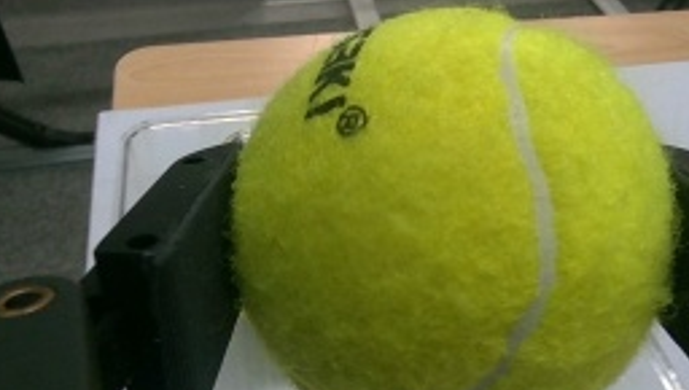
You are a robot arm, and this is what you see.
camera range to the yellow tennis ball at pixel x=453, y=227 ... 0.072 m
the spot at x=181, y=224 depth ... 0.083 m
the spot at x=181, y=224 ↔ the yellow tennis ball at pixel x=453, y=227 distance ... 0.037 m
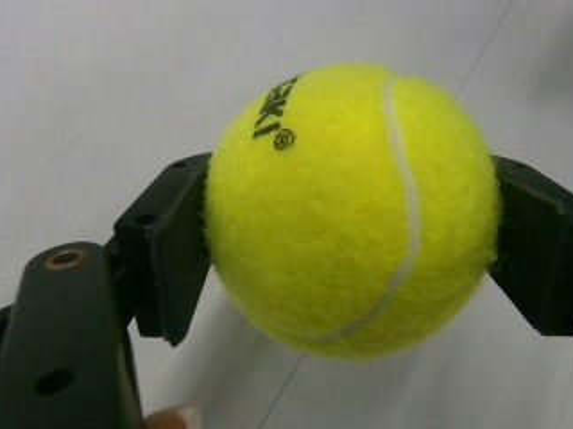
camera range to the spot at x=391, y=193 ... 0.073 m
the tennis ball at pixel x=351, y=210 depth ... 0.074 m
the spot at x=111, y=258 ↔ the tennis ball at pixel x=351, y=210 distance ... 0.049 m
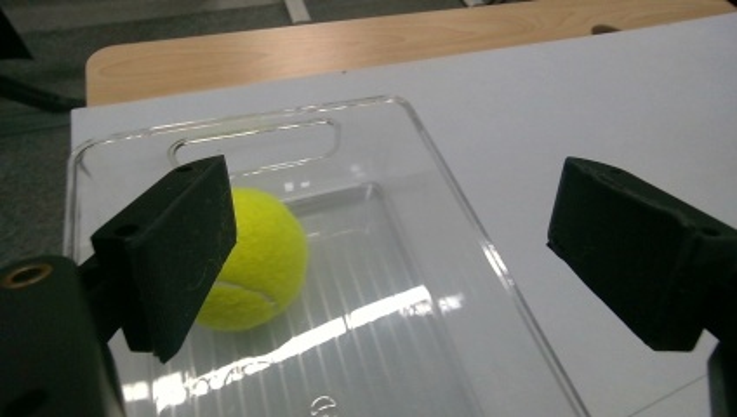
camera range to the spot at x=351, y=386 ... 0.191 m
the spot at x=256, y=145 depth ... 0.267 m
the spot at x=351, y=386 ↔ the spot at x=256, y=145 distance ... 0.171 m
